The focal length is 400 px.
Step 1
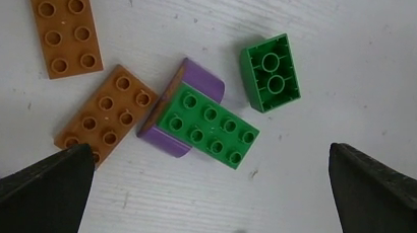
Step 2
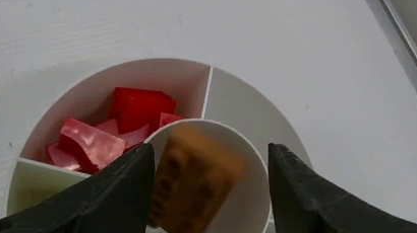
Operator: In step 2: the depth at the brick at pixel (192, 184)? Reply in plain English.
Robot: Somewhere near 6.5 in.
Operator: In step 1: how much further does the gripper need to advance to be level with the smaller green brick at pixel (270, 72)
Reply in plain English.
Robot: 4.3 in or so.
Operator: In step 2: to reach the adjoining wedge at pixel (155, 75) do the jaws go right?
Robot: Nope
